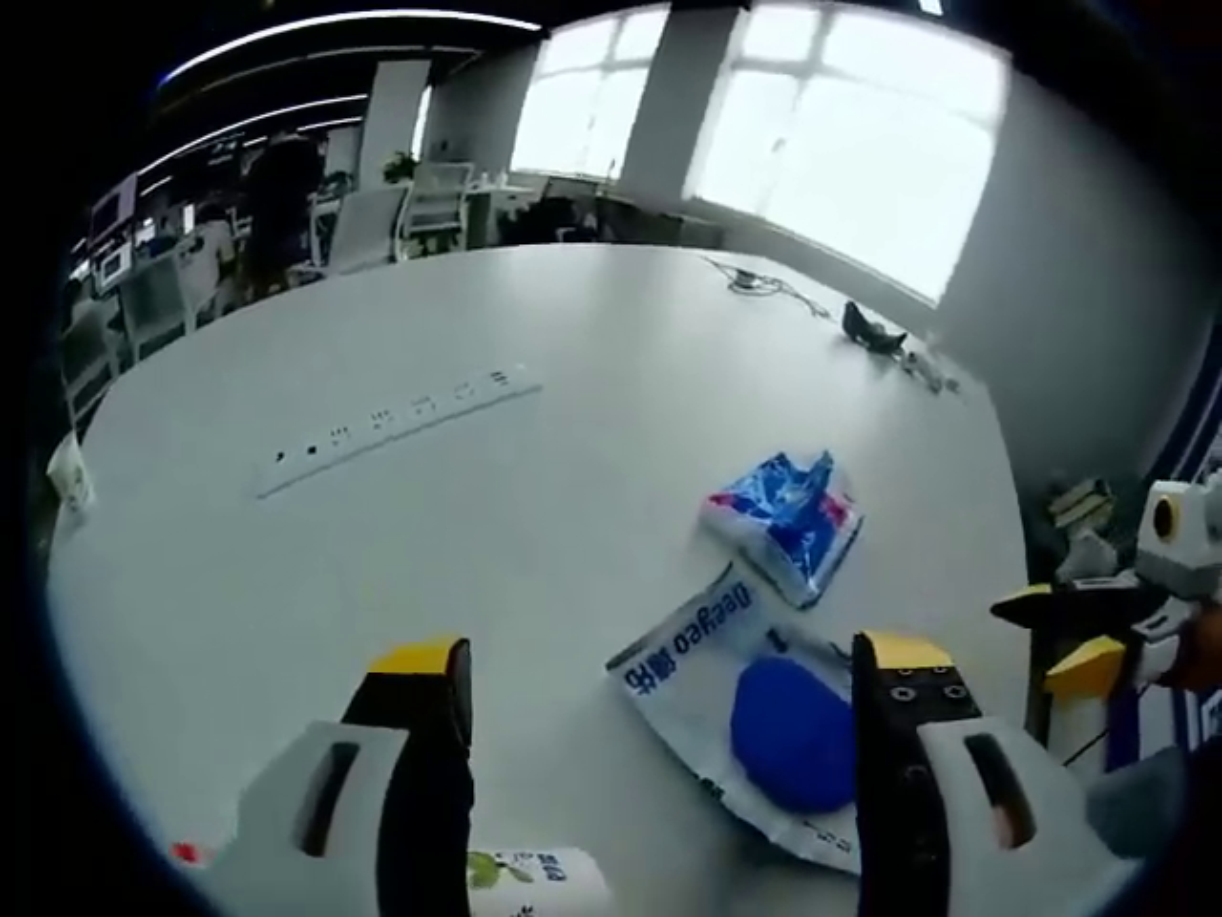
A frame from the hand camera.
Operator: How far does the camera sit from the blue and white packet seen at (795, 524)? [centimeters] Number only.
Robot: 28.2
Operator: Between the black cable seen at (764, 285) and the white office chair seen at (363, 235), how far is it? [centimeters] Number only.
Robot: 172.3
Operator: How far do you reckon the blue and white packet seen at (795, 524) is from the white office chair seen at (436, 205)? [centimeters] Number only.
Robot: 316.4
